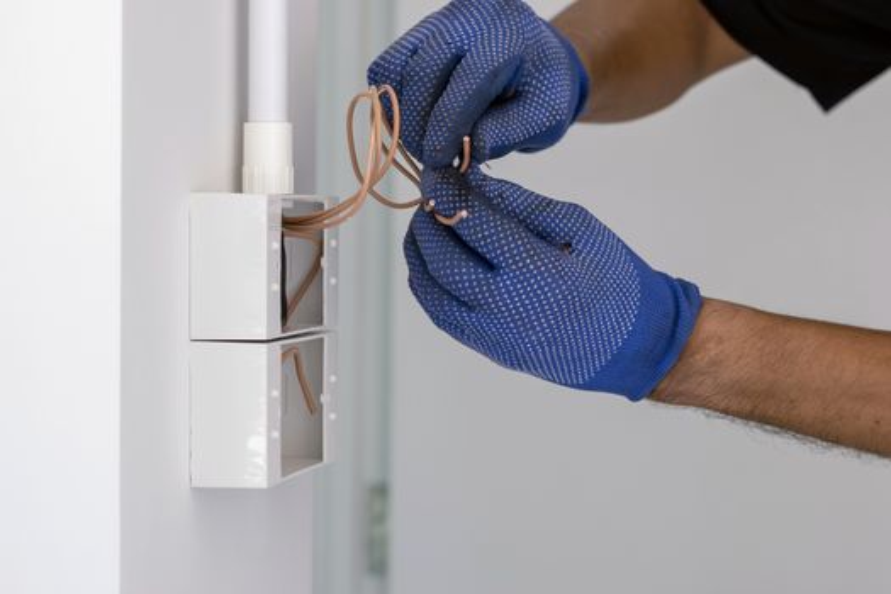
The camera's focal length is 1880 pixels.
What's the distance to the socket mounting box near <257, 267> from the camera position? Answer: The camera is 100.8 cm from the socket mounting box near <257, 267>.
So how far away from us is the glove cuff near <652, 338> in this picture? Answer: About 114.2 cm.
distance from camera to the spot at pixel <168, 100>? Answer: 98.8 cm, roughly.
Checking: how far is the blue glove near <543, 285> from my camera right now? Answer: It's 108.0 cm away.
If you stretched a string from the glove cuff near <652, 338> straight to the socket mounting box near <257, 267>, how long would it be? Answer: Approximately 26.7 cm.
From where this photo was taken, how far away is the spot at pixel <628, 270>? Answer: 112.5 cm or so.
